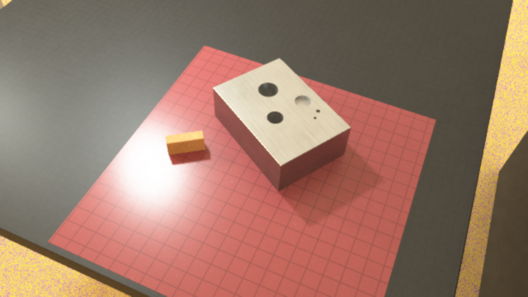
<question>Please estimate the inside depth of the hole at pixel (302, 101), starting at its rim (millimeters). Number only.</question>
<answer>6</answer>
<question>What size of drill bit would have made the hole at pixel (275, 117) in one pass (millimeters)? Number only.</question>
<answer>24</answer>
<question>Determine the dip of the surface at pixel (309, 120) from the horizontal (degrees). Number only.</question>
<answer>1</answer>
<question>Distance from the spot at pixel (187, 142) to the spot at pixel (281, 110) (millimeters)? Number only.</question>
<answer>142</answer>
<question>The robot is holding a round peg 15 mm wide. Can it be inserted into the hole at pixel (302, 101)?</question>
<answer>yes</answer>
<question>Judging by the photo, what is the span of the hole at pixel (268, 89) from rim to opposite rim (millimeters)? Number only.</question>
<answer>30</answer>
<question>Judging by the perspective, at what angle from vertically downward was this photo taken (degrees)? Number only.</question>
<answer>38</answer>
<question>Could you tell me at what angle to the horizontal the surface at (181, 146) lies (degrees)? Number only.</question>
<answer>89</answer>
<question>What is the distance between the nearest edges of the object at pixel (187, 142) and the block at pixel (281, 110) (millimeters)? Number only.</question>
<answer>41</answer>
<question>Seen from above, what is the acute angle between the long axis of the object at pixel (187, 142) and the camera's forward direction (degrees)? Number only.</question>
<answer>75</answer>
